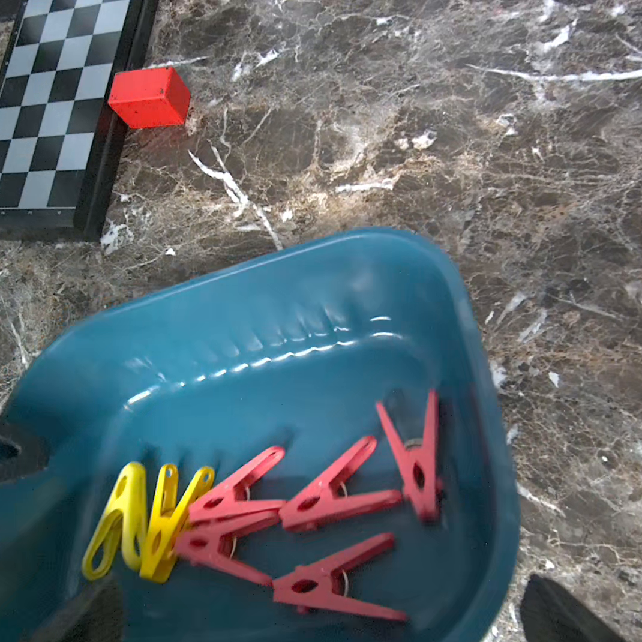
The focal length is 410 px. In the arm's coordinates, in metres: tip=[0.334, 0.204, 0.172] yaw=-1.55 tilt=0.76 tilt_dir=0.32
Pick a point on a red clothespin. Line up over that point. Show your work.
Red clothespin: at (310, 588)
Where the gripper would land: (380, 537)
Offset right in the picture ≈ -0.033 m
Offset up in the picture ≈ -0.022 m
Picture right, in the arm's axes = (cos(yaw), sin(yaw)) = (cos(-1.55), sin(-1.55)) = (0.021, -1.000)
Picture up, in the arm's axes = (-sin(yaw), cos(yaw)) = (1.000, 0.021)
Move = offset right × picture right + offset up × picture up = -0.033 × (0.021, -1.000) + (-0.022) × (1.000, 0.021) = (-0.023, 0.033) m
Goal = tip + move = (0.334, 0.204) + (-0.023, 0.033) = (0.311, 0.237) m
Length of the move = √((-0.023)² + 0.033²) = 0.040 m
Already lined up (within 0.02 m)? 0.040 ≥ 0.02, so no
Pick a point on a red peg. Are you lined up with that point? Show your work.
Red peg: at (414, 461)
Where the gripper would land: (380, 537)
Offset right in the picture ≈ 0.018 m
Offset up in the picture ≈ 0.033 m
Picture right, in the arm's axes = (cos(yaw), sin(yaw)) = (cos(-1.55), sin(-1.55)) = (0.021, -1.000)
Picture up, in the arm's axes = (-sin(yaw), cos(yaw)) = (1.000, 0.021)
Move = offset right × picture right + offset up × picture up = 0.018 × (0.021, -1.000) + 0.033 × (1.000, 0.021) = (0.033, -0.017) m
Goal = tip + move = (0.334, 0.204) + (0.033, -0.017) = (0.367, 0.187) m
Length of the move = √(0.033² + (-0.017)²) = 0.037 m
Lined up (within 0.02 m)? 0.037 ≥ 0.02, so no
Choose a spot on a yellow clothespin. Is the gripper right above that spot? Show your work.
Yellow clothespin: at (122, 525)
Where the gripper would land: (380, 537)
Offset right in the picture ≈ -0.146 m
Offset up in the picture ≈ 0.000 m
Picture right, in the arm's axes = (cos(yaw), sin(yaw)) = (cos(-1.55), sin(-1.55)) = (0.021, -1.000)
Picture up, in the arm's axes = (-sin(yaw), cos(yaw)) = (1.000, 0.021)
Move = offset right × picture right + offset up × picture up = -0.146 × (0.021, -1.000) + 0.000 × (1.000, 0.021) = (-0.003, 0.146) m
Goal = tip + move = (0.334, 0.204) + (-0.003, 0.146) = (0.331, 0.350) m
Length of the move = √((-0.003)² + 0.146²) = 0.146 m
Lined up (within 0.02 m)? 0.146 ≥ 0.02, so no
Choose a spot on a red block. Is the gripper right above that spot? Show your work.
Red block: at (150, 95)
Where the gripper would land: (380, 537)
Offset right in the picture ≈ -0.179 m
Offset up in the picture ≈ 0.306 m
Picture right, in the arm's axes = (cos(yaw), sin(yaw)) = (cos(-1.55), sin(-1.55)) = (0.021, -1.000)
Picture up, in the arm's axes = (-sin(yaw), cos(yaw)) = (1.000, 0.021)
Move = offset right × picture right + offset up × picture up = -0.179 × (0.021, -1.000) + 0.306 × (1.000, 0.021) = (0.302, 0.185) m
Goal = tip + move = (0.334, 0.204) + (0.302, 0.185) = (0.636, 0.389) m
Length of the move = √(0.302² + 0.185²) = 0.354 m
Lined up (within 0.02 m)? 0.354 ≥ 0.02, so no
